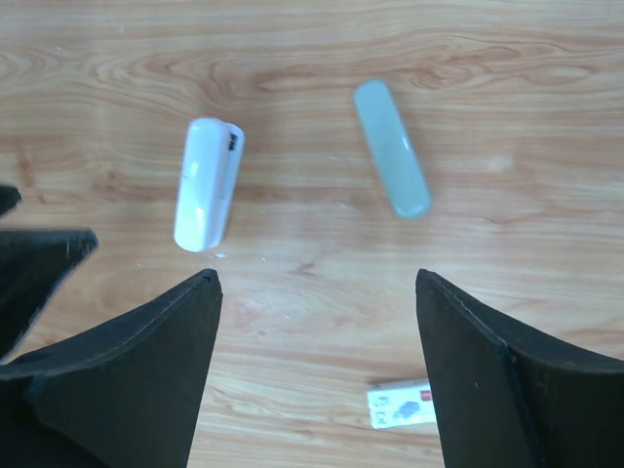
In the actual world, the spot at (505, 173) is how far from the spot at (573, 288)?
About 103 mm.
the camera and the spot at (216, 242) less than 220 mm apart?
No.
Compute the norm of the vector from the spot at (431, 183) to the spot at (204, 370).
About 253 mm.
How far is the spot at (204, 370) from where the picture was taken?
About 131 mm.
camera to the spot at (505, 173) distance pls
About 321 mm.
